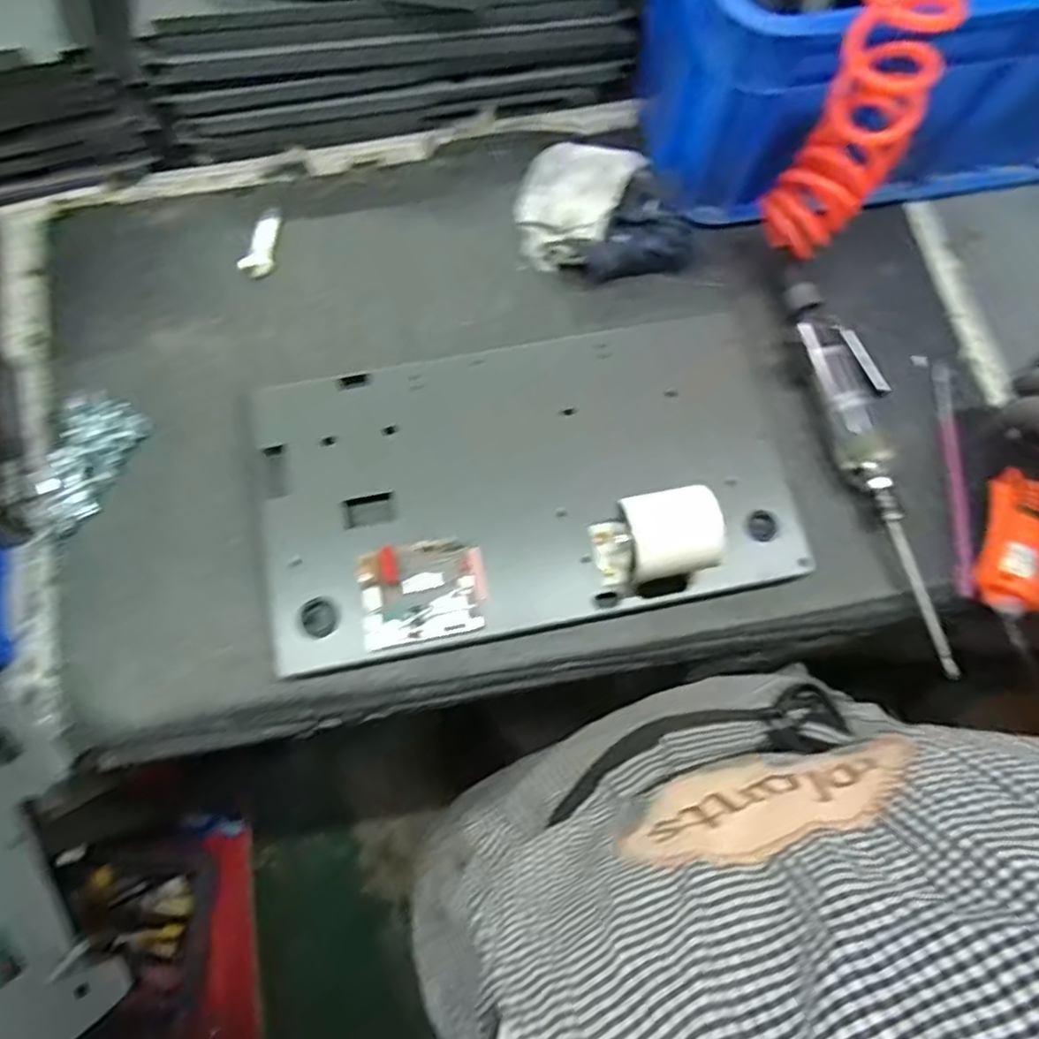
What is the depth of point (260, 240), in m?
0.63
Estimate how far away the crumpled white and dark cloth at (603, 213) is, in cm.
63.2
